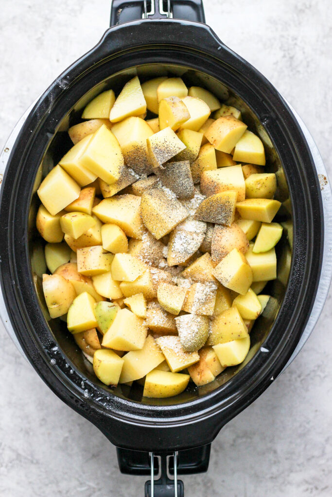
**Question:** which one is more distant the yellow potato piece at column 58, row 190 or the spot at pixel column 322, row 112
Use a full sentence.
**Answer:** Between the yellow potato piece at column 58, row 190 and the spot at pixel column 322, row 112, the object deeper in the scene is the spot at pixel column 322, row 112.

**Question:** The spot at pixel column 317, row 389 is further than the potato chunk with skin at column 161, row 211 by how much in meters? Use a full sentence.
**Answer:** The difference in camera distance, the spot at pixel column 317, row 389 minus the potato chunk with skin at column 161, row 211, is 0.094 m.

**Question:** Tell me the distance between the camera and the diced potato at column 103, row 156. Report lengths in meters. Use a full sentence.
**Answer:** The camera depth at the diced potato at column 103, row 156 is 0.512 m.

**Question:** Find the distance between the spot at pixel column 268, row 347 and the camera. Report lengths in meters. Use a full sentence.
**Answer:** The z-distance from the camera to the spot at pixel column 268, row 347 is 0.503 m.

